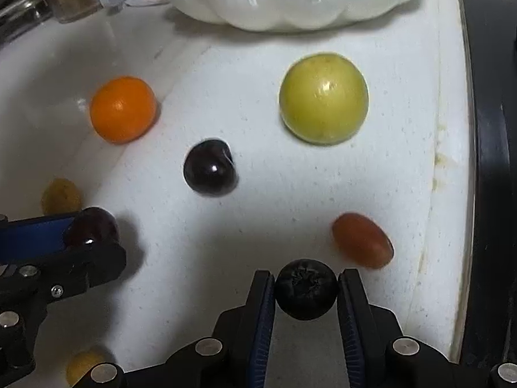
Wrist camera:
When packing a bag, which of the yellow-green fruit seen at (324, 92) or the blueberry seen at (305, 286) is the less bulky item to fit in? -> The blueberry
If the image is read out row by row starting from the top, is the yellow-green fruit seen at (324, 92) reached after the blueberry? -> No
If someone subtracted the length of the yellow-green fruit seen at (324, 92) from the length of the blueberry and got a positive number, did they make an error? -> Yes
